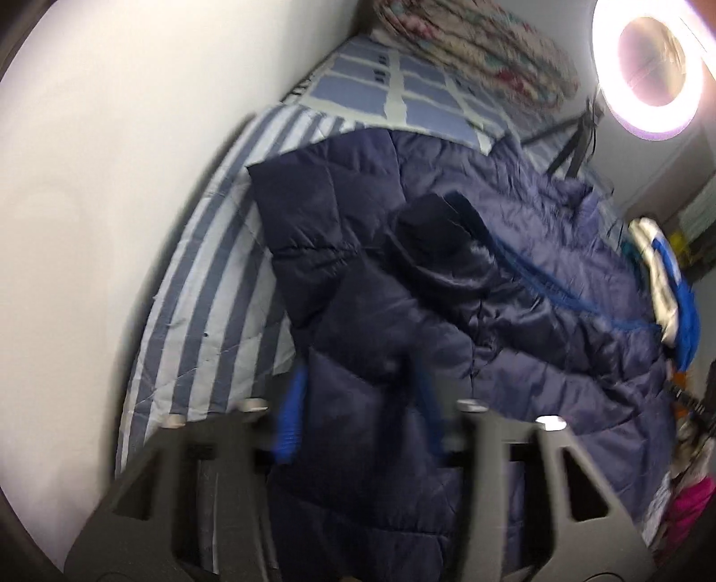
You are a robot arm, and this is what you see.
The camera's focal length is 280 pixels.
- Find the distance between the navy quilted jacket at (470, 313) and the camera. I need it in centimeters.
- 14.8 centimeters or so.
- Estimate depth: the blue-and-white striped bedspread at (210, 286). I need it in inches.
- 5.7 inches, roughly.
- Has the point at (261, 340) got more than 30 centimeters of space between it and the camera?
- No.
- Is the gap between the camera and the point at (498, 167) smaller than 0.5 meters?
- Yes.
